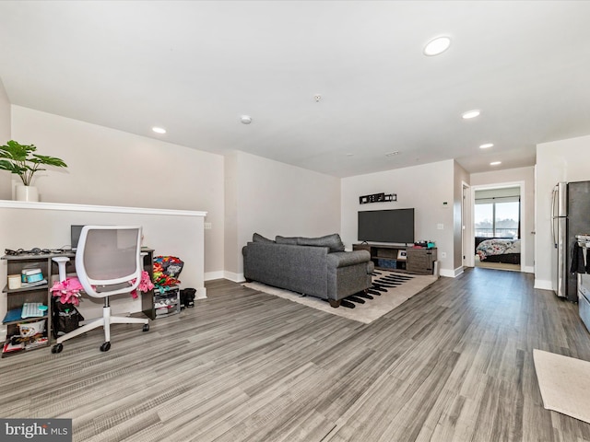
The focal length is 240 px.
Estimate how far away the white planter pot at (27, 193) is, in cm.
245.7
